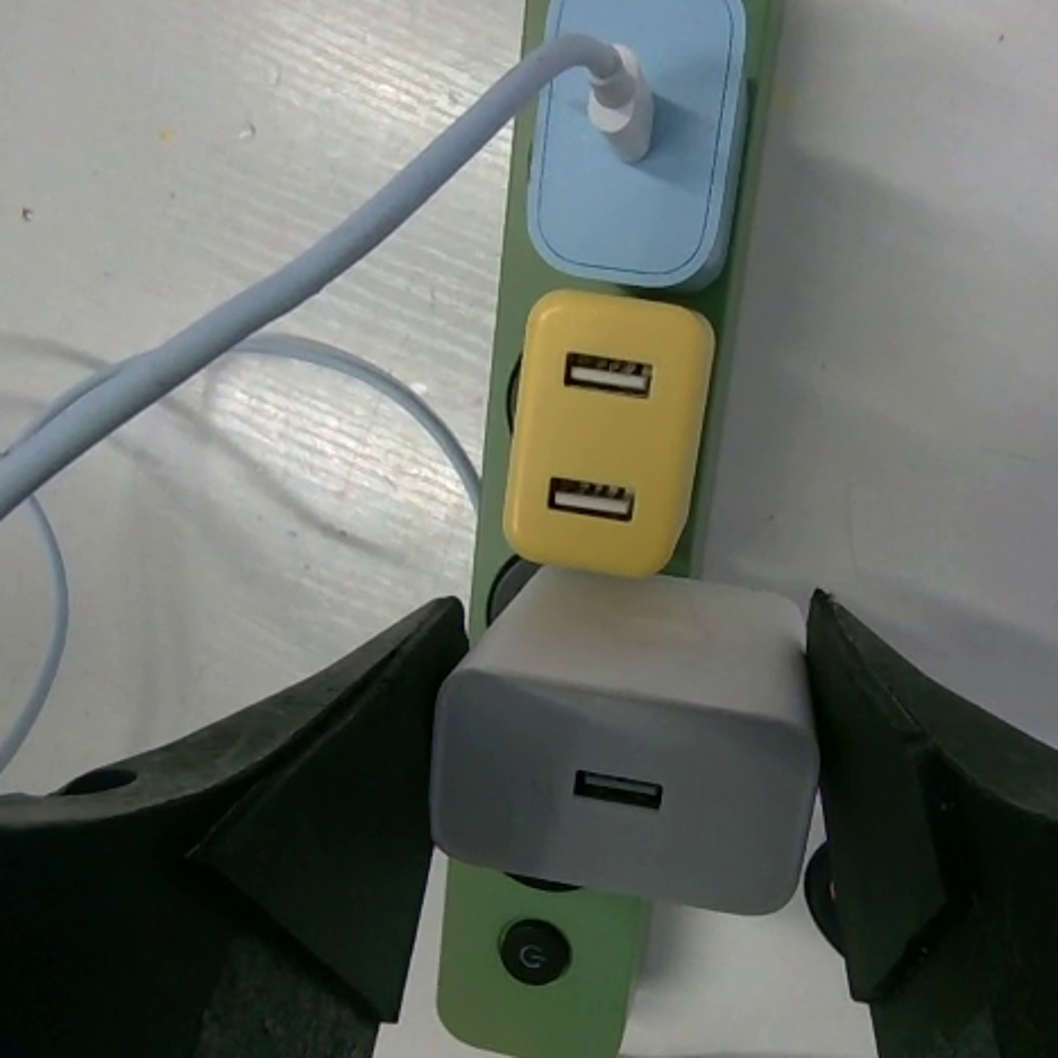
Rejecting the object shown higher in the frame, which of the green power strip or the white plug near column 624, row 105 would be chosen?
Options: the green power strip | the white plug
the green power strip

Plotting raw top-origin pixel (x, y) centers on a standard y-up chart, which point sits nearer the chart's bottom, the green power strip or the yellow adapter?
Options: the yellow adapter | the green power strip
the yellow adapter

